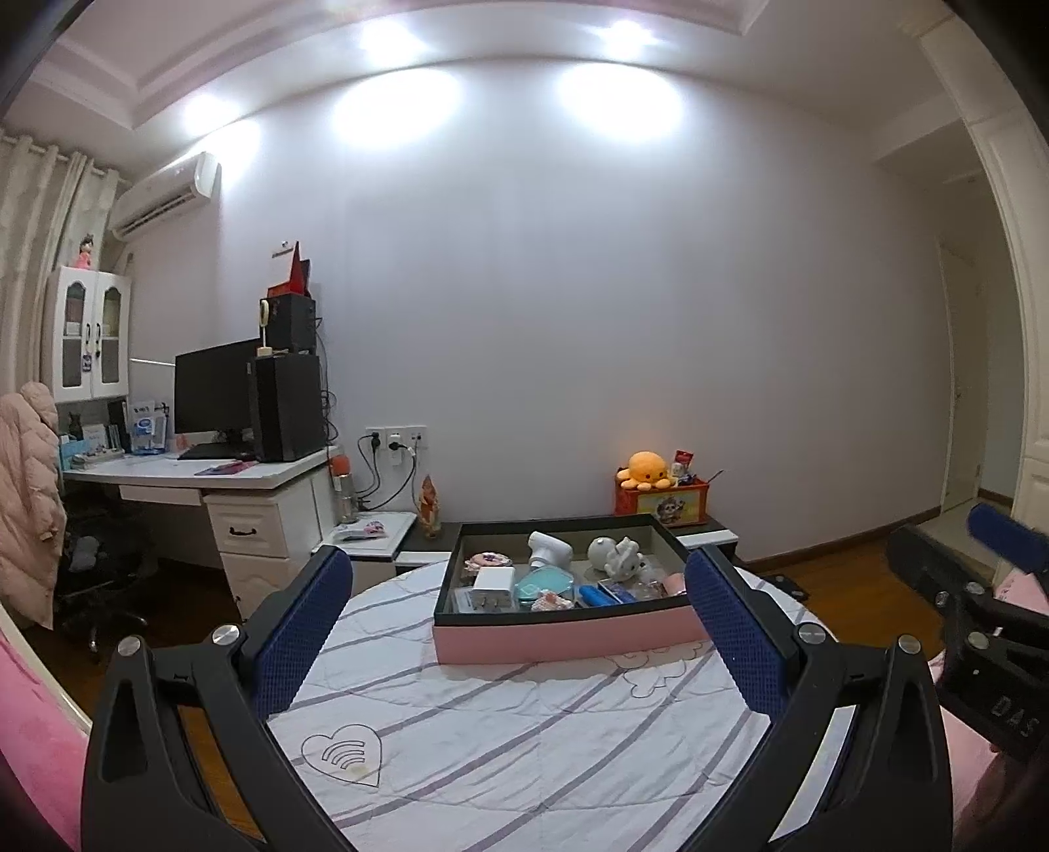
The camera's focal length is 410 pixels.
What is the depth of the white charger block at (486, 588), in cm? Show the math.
Actual span ≈ 4.1 cm
Opposite edges: (471, 588), (513, 588)
Apparent span = 513 - 471 = 42 px
Distance = focal length * actual span / apparent span = 410 * 4.1 / 42 = 40.0 cm
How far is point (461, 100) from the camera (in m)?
1.374
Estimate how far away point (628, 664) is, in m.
0.320
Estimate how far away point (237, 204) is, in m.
1.401
